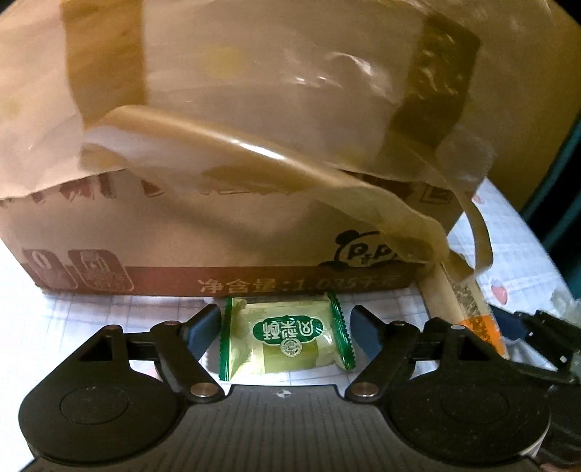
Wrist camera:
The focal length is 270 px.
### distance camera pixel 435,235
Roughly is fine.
about 10cm

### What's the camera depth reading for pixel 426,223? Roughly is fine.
about 9cm

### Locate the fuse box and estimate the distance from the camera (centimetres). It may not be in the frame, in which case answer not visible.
not visible

